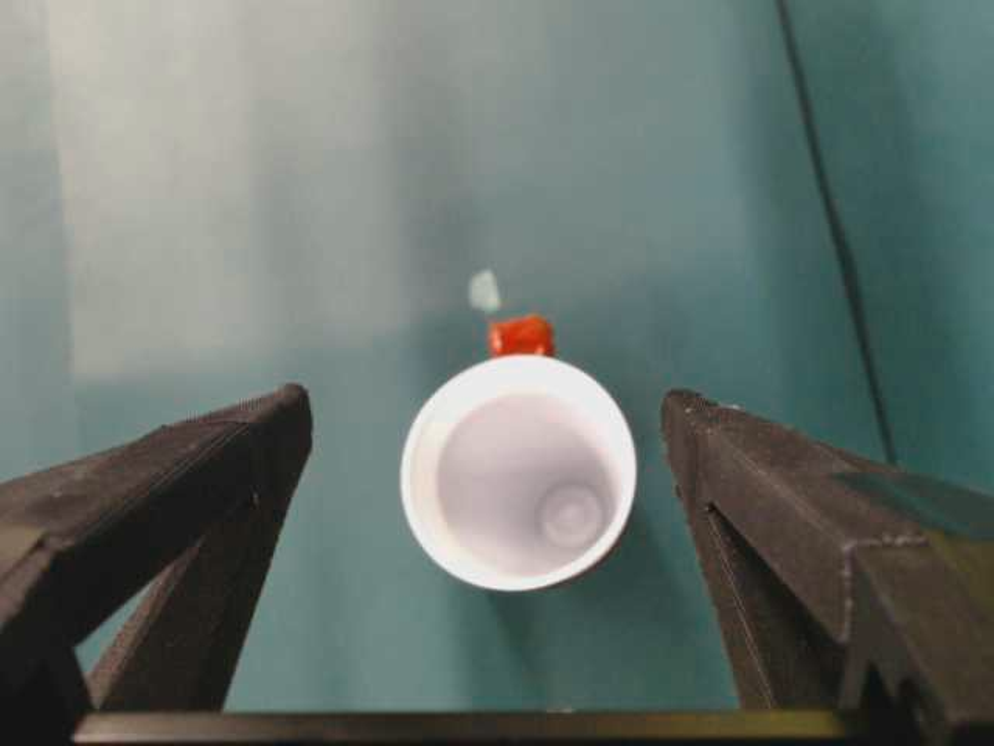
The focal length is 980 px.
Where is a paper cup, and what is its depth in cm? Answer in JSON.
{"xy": [521, 471], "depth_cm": 37.6}
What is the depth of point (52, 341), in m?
0.429
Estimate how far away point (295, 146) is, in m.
0.437
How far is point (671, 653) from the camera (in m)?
0.389
